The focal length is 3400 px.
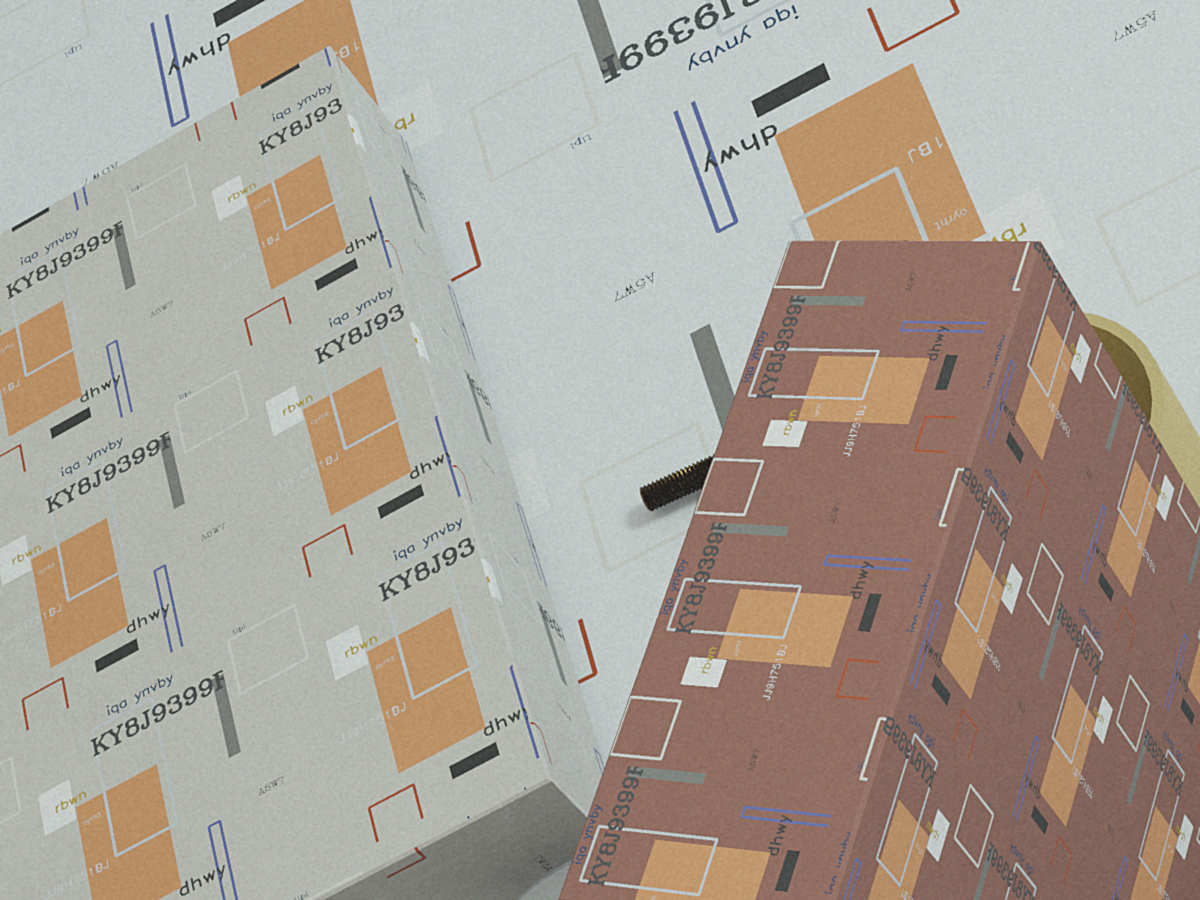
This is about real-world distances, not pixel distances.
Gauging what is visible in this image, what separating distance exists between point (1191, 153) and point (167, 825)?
1.101ft

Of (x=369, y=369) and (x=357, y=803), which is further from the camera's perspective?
(x=369, y=369)

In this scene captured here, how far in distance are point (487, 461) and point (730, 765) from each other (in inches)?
13.92

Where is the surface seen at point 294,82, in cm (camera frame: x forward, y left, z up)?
(105.0, 9.4, 11.4)

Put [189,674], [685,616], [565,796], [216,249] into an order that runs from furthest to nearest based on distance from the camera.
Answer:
[216,249] > [189,674] > [565,796] > [685,616]

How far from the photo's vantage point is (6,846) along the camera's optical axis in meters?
0.93

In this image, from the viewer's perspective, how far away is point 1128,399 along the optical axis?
27.47 inches

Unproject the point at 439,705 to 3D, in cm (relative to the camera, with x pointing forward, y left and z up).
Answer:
(88.5, 4.2, -6.7)

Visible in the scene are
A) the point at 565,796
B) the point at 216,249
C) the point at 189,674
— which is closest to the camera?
the point at 565,796

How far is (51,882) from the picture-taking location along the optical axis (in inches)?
35.93

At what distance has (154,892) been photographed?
0.89m

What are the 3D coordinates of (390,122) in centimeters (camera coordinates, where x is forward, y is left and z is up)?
(108.1, 6.7, 10.4)

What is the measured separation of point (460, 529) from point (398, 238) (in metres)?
0.12

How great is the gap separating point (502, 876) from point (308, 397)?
0.542 ft

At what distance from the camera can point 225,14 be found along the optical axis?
1169 millimetres

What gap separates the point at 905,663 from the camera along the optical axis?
24.35 inches

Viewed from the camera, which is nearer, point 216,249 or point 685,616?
point 685,616

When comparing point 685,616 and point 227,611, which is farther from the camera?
point 227,611

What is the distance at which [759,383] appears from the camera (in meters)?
0.67

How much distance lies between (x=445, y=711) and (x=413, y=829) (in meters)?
0.03

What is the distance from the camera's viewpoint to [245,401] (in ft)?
3.22

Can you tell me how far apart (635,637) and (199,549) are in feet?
0.41

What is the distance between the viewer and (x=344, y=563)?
3.046 ft
